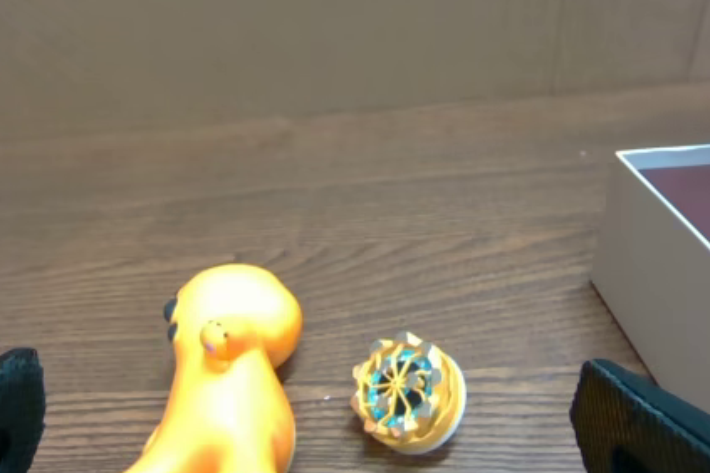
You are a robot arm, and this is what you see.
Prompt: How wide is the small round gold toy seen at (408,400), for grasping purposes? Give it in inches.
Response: It measures about 2.0 in.

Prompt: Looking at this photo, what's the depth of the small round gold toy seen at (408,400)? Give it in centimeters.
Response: I'd say 24.6 cm.

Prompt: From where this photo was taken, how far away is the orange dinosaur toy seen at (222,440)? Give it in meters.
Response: The orange dinosaur toy seen at (222,440) sits about 0.202 m away.

